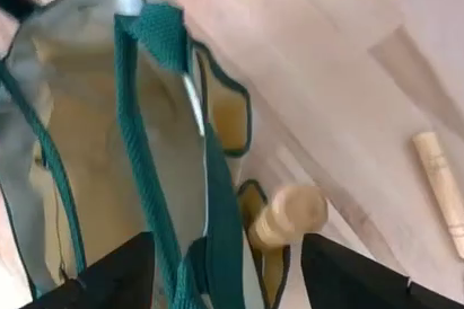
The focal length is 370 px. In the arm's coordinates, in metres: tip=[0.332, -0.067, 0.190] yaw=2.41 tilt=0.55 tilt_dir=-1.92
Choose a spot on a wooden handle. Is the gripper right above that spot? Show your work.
Wooden handle: pixel (441, 179)
Where the gripper would land: (248, 256)
Offset right in the picture ≈ 0.125 m
Offset up in the picture ≈ 0.051 m
Picture right, in the arm's axes = (cos(yaw), sin(yaw)) = (cos(2.41), sin(2.41)) = (-0.744, 0.668)
Picture up, in the arm's axes = (-sin(yaw), cos(yaw)) = (-0.668, -0.744)
Move = offset right × picture right + offset up × picture up = 0.125 × (-0.744, 0.668) + 0.051 × (-0.668, -0.744) = (-0.127, 0.046) m
Target = tip + move = (0.332, -0.067) + (-0.127, 0.046) = (0.205, -0.021) m
Length of the move = √((-0.127)² + 0.046²) = 0.135 m
Lined up (within 0.02 m)? 0.135 ≥ 0.02, so no
